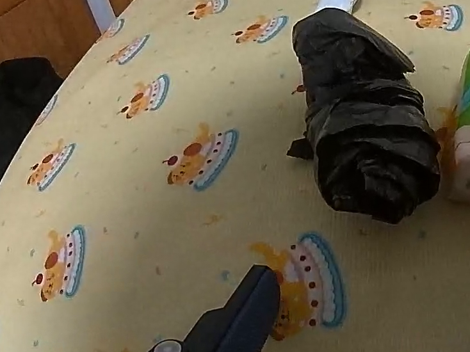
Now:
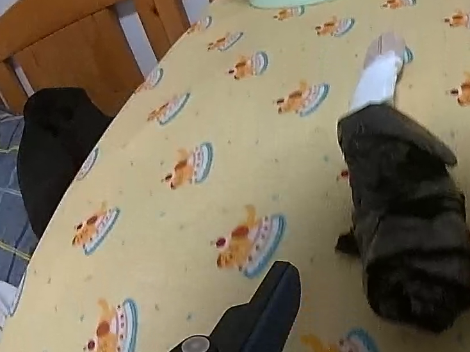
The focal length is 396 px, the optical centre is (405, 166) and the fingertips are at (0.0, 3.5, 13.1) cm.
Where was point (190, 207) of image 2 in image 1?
[144, 132]
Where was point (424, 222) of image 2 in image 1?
[379, 106]
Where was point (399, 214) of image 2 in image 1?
[353, 101]
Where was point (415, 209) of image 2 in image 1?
[371, 98]
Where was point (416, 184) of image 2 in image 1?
[371, 80]
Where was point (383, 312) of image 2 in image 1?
[335, 200]
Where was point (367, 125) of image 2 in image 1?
[322, 24]
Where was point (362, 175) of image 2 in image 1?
[317, 74]
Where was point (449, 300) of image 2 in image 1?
[408, 182]
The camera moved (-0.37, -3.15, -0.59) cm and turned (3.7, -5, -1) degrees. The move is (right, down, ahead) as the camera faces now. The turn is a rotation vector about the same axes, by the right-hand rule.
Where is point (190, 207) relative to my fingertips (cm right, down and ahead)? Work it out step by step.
In image 1: (144, 132)
Lens distortion: too large to triangulate
Depth: about 19.6 cm
Right of the camera: about -12.0 cm
Down from the camera: about 2.3 cm
From the fingertips = (right, down, depth) - fingertips = (-12.0, 2.3, 19.6) - (0.0, 3.5, 13.1) = (-12.0, -1.2, 6.5) cm
Between the fingers? no
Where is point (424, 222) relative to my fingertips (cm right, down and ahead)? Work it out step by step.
In image 1: (379, 106)
Lens distortion: small
Corrected for the turn = (379, 106) rotated by (-3.7, 5, 1) degrees = (414, 132)
Shift in y = 132 - 222 = -90 px
Pixels from centre = 132 - 166 = -34 px
Depth = (focal length * move down - pixels from centre * move ahead) / shift = (396 * (-3.15) - (-34) * (-0.59)) / (-90) = (-1247.4 - 20.06) / (-90) = -1267.46 / (-90) = 14.1 cm
Right of the camera = (x - centre x) * depth / focal length = (424 - 405) * 14.1 / 396 = 0.7 cm
Down from the camera = (y - centre y) * depth / focal length = (222 - 166) * 14.1 / 396 = 2.0 cm
From the fingertips = (right, down, depth) - fingertips = (0.7, 2.0, 14.1) - (0.0, 3.5, 13.1) = (0.7, -1.5, 1.0) cm
Between the fingers? maybe
